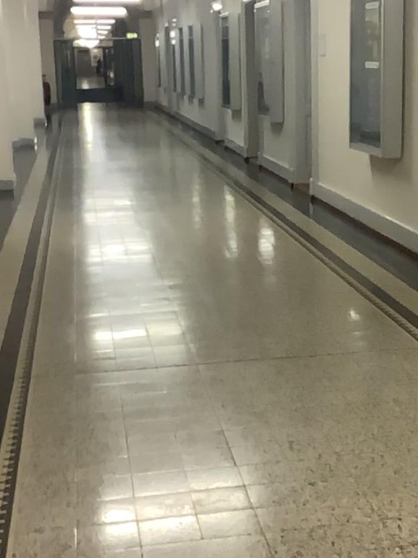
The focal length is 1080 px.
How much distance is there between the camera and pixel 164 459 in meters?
4.19

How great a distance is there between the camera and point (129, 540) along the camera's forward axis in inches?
139

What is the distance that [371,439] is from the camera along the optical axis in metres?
4.33

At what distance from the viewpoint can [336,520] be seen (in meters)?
3.60
